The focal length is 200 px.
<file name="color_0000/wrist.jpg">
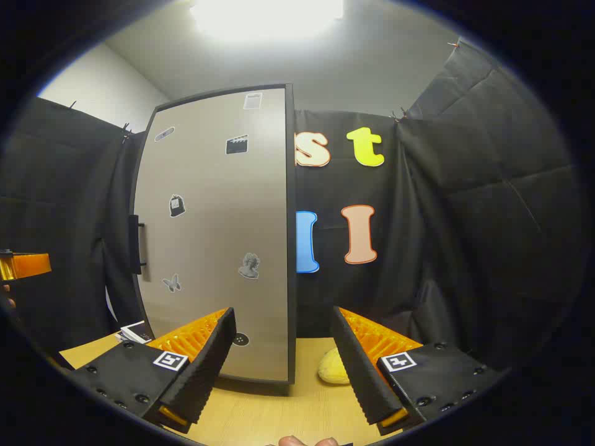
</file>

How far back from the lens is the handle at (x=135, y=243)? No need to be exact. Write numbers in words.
Thirty centimetres.
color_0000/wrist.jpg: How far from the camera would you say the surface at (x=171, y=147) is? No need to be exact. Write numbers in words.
Thirty-five centimetres.
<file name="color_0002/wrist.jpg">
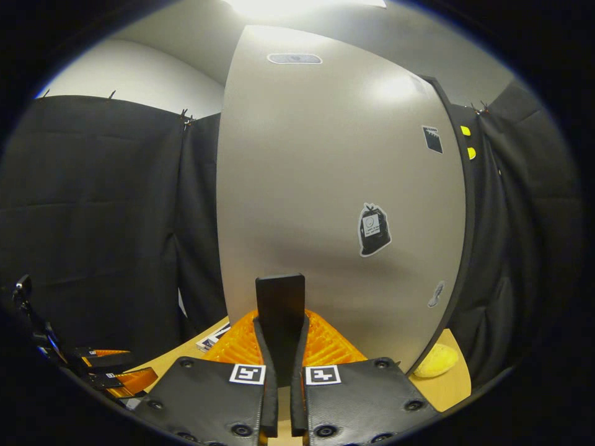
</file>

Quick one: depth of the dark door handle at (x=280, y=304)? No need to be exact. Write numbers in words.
Ten centimetres.
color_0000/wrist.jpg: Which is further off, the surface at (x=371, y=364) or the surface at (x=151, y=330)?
The surface at (x=151, y=330).
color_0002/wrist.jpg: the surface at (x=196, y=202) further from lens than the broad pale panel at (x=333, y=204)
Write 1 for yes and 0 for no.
1
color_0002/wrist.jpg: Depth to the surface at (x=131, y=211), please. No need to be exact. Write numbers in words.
Seventy centimetres.
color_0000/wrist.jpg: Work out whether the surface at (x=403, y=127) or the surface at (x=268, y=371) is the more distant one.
The surface at (x=403, y=127).
